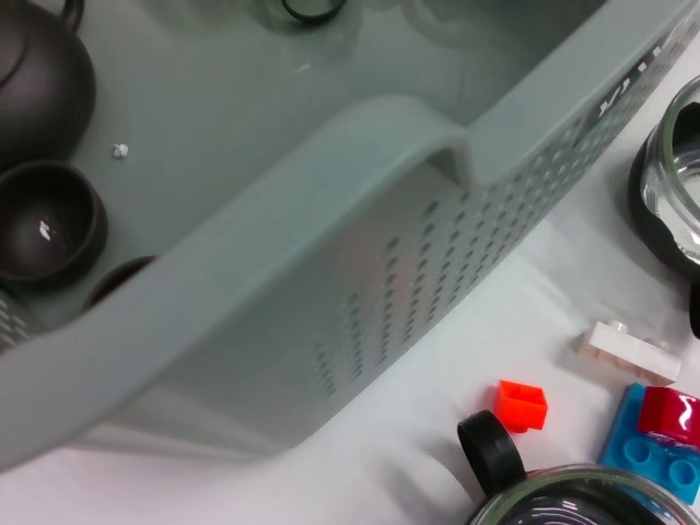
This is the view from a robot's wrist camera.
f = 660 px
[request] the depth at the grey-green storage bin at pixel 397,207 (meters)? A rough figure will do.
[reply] ~0.11 m
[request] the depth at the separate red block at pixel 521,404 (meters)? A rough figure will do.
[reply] ~0.23 m
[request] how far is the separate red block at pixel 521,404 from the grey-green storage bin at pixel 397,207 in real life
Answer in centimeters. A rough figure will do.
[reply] ~15 cm
